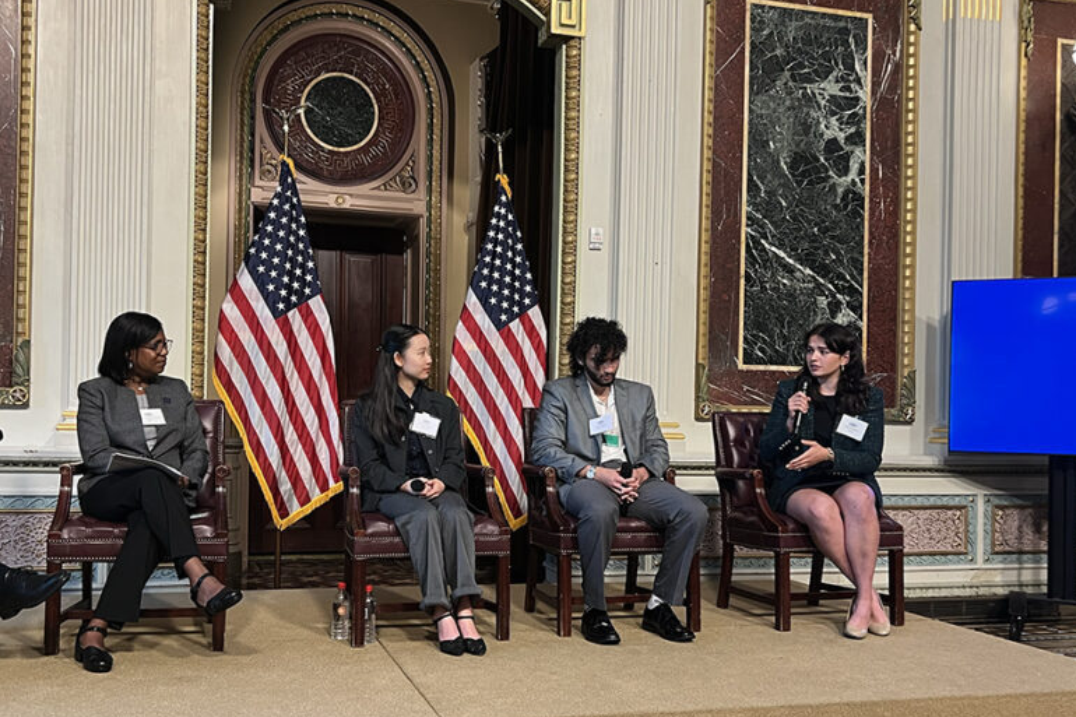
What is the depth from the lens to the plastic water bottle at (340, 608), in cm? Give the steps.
Edge pixels: (341, 582), (339, 641)
Actual size parallel to the image plane: about 20.5 cm
Size in pixels = sqrt((341 - 339)^2 + (641 - 582)^2) = 59 px
Focal length: about 1160 px
Distance = focal length * actual size / size in pixels = 1160 * 20.5 / 59 = 403.1 cm
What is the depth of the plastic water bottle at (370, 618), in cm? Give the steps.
Edge pixels: (371, 584), (371, 643)
Actual size parallel to the image plane: about 20.3 cm
Size in pixels = 643 - 584 = 59 px
Distance = focal length * actual size / size in pixels = 1160 * 20.3 / 59 = 399.1 cm
